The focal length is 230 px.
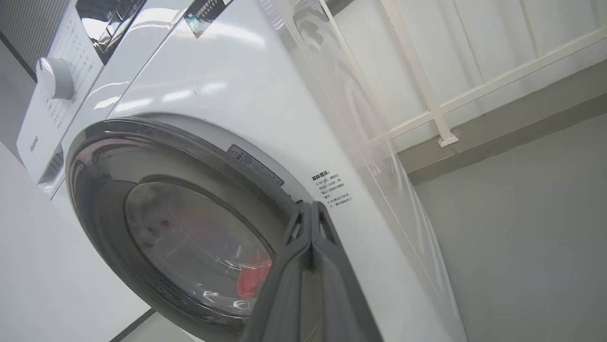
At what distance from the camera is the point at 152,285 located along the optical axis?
463 millimetres

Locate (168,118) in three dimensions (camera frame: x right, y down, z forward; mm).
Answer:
(-164, -86, 283)

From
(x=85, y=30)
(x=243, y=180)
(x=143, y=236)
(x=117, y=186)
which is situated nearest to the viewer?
(x=243, y=180)

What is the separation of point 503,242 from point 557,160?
371 mm

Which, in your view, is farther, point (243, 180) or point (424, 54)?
point (424, 54)

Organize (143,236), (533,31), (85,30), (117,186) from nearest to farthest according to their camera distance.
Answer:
(85,30) < (117,186) < (143,236) < (533,31)

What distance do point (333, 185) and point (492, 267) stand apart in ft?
1.83

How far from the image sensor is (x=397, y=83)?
106.6cm

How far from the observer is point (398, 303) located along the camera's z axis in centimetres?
31.6

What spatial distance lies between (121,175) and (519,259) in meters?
0.82

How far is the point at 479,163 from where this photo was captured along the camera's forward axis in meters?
0.91

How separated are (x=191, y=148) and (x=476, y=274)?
0.69m

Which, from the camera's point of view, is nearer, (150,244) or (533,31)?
(150,244)

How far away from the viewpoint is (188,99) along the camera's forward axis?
261 millimetres

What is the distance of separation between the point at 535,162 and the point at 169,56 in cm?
104.1

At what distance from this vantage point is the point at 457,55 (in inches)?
37.60

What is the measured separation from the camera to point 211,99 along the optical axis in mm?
254

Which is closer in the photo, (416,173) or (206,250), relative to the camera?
(206,250)

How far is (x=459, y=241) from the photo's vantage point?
675 millimetres

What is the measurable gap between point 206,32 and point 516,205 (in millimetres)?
861

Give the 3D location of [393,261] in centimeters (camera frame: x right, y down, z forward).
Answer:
(11.3, 9.0, 28.7)

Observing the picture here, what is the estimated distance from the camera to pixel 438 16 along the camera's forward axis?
0.92 meters

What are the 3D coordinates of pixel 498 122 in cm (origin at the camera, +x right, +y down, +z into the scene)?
(81.8, -27.7, 94.1)
